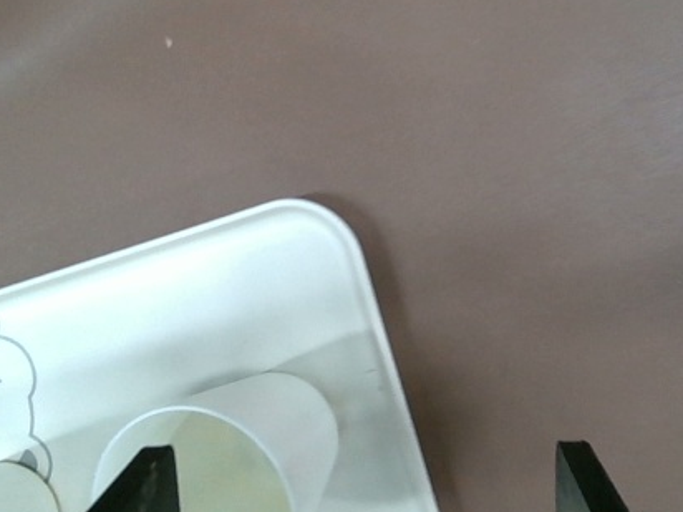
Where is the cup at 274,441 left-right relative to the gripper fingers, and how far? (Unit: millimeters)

Approximately 34 millimeters left.

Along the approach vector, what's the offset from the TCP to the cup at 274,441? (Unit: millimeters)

The cup at 274,441: 48 millimeters.

